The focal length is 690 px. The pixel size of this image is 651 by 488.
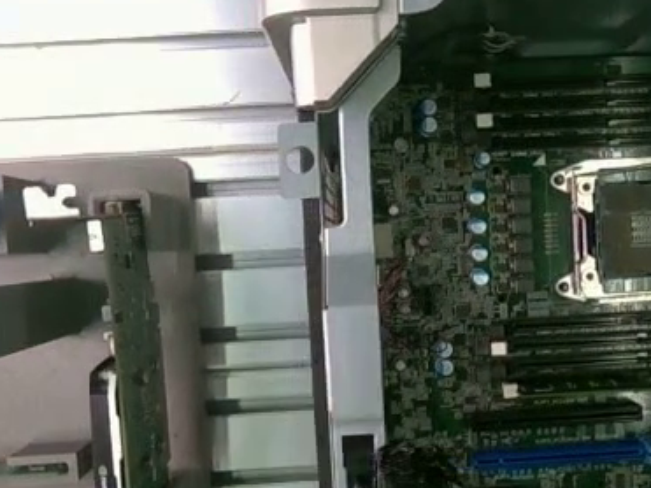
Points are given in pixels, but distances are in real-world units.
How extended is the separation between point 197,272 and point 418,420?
0.142 m

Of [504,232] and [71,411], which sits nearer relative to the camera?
[504,232]

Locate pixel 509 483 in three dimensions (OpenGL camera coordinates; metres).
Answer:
(0.097, -0.126, -0.353)

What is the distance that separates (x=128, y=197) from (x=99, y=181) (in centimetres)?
5.1

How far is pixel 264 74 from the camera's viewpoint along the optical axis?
378 mm

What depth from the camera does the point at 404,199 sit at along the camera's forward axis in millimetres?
355

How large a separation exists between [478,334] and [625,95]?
0.145 meters

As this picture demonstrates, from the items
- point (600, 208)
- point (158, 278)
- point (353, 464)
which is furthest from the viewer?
point (158, 278)

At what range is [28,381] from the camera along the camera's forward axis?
14.96 inches

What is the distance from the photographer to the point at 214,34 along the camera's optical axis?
0.379 meters

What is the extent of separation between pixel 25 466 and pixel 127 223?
145 millimetres

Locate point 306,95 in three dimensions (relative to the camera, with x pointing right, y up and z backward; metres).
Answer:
(-0.006, 0.046, -0.217)

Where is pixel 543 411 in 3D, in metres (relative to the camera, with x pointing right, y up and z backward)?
(0.114, -0.087, -0.350)

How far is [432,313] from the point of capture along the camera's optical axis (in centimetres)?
35.4

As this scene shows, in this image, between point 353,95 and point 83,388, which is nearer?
point 353,95

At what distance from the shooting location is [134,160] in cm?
37.8

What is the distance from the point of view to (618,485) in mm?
349

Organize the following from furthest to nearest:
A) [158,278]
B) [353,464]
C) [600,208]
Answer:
[158,278], [600,208], [353,464]

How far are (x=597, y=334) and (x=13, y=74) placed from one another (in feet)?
1.116

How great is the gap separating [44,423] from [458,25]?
0.294 metres

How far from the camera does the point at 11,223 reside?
0.343 meters

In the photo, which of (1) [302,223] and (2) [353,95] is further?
(1) [302,223]

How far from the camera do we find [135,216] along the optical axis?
1.088 feet
